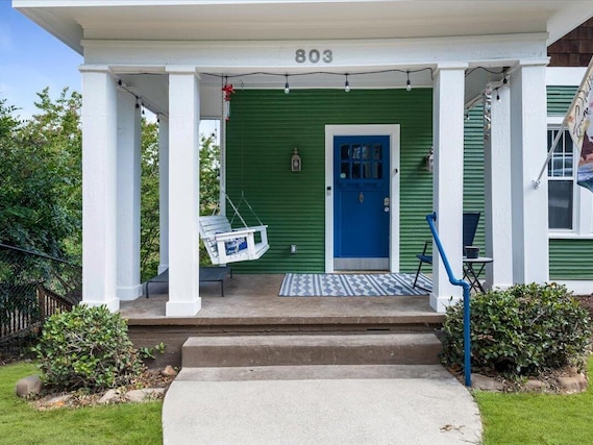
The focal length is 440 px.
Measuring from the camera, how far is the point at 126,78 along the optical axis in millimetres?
4396

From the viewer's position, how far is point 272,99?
6.25m

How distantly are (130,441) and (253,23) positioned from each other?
3.20 m

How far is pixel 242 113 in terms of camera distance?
6255 mm

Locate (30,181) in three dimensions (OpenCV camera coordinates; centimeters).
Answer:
(-310, -47, 520)

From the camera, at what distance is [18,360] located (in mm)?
4667

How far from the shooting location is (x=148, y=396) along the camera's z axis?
3.12 meters

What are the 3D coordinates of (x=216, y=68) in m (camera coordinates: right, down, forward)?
(-0.70, -1.34, 3.88)

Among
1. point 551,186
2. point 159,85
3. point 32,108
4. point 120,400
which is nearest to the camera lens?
point 120,400

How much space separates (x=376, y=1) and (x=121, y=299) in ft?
11.7

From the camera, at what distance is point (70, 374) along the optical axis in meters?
3.19

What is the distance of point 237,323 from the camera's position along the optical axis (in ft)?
12.2

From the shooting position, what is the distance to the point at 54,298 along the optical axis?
501 centimetres

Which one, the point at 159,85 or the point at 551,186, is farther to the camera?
the point at 551,186

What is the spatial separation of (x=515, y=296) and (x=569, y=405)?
0.84m

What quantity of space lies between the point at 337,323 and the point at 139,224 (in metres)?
2.35

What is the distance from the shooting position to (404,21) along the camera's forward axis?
370cm

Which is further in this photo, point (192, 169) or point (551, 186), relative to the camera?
point (551, 186)

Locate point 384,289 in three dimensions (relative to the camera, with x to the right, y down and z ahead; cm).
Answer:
(95, 72, 482)

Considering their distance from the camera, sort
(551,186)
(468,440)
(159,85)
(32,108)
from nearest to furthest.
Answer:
(468,440)
(159,85)
(551,186)
(32,108)

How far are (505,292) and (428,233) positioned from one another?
2765 millimetres

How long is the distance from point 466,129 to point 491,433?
4.63m

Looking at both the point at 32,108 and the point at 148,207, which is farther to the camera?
the point at 32,108
